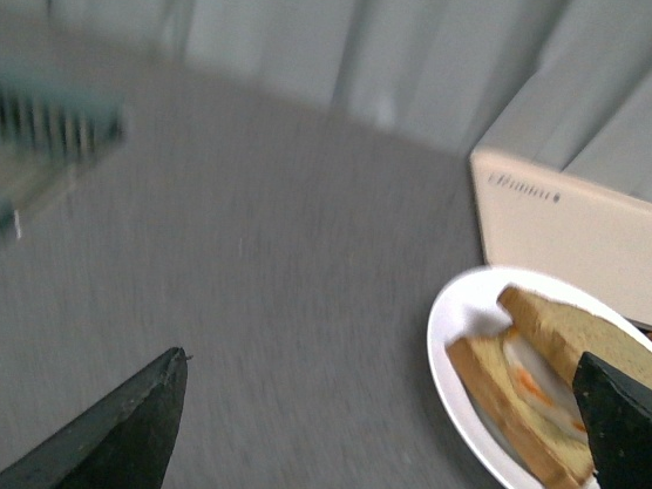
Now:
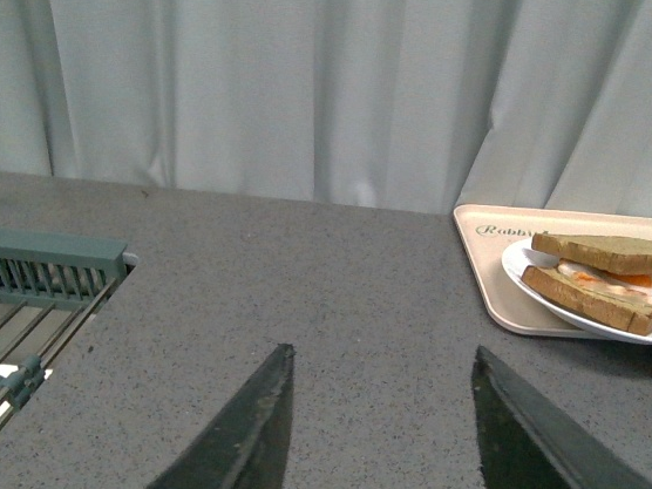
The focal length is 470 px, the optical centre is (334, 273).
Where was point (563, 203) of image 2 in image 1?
[584, 170]
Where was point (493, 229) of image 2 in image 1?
[505, 181]
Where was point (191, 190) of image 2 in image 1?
[202, 64]
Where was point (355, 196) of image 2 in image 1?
[375, 112]
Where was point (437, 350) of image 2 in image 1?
[427, 287]
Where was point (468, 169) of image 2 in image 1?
[498, 112]
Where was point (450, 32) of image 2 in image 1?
out of view
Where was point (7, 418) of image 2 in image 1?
out of view
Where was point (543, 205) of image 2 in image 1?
[563, 167]
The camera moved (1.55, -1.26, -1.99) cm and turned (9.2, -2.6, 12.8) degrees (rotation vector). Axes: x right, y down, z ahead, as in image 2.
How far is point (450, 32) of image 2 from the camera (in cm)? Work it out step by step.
Match in image 1: out of view, so can't triangulate
Depth ~ 54.7 cm
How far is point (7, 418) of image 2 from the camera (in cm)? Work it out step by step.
Match in image 1: out of view, so can't triangulate
Depth ~ 37.8 cm
